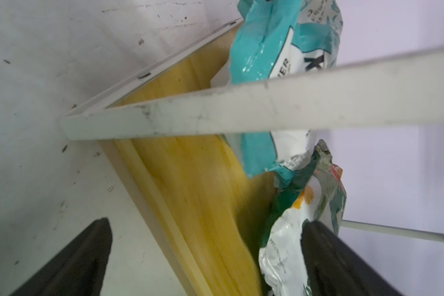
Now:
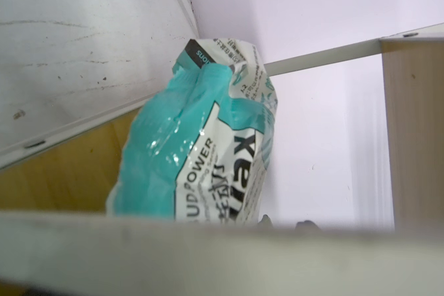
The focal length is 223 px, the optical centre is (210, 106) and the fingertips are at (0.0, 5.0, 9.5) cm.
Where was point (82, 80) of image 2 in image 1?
[172, 18]
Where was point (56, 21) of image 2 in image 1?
out of view
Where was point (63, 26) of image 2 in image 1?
out of view
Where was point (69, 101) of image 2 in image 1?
[166, 34]
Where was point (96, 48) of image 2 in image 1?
out of view
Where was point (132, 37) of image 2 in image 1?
out of view
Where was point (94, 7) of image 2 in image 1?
out of view
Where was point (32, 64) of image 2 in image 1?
[142, 5]
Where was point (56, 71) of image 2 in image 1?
[156, 11]
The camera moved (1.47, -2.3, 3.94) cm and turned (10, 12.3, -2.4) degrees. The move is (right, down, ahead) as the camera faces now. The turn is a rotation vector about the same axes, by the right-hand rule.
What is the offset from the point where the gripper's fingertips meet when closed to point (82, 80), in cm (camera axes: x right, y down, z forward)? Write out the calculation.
Same point in image 1: (172, 18)
Lens distortion: small
With the camera's turn undone = (172, 18) rotated by (-10, -12.3, 2.4) degrees = (127, 54)
Shift in x = 127 - 82 = 45 px
Pixels from centre = 127 - 210 = -83 px
Depth = (focal length × move right - pixels from centre × move ahead) / shift = (223 × 1.47 - (-83) × 3.94) / 45 = (327.81 - (-327.02)) / 45 = 654.83 / 45 = 14.6 cm
Right of the camera = (x - centre x) × depth / focal length = (82 - 210) × 14.6 / 223 = -8.4 cm
Down from the camera = (y - centre y) × depth / focal length = (80 - 106) × 14.6 / 223 = -1.7 cm
From the fingertips = (right, down, depth) - fingertips = (-8.4, -1.7, 14.6) - (0.0, 5.0, 9.5) = (-8.4, -6.7, 5.1) cm
Between the fingers? no
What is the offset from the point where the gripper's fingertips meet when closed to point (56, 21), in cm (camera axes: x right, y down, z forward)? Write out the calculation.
Same point in image 1: out of view, so can't triangulate
Depth by eye ≈ 14.0 cm
Right of the camera ≈ -9.7 cm
Down from the camera ≈ -5.0 cm
From the fingertips = (right, down, depth) - fingertips = (-9.7, -5.0, 14.0) - (0.0, 5.0, 9.5) = (-9.7, -10.0, 4.5) cm
Between the fingers? no
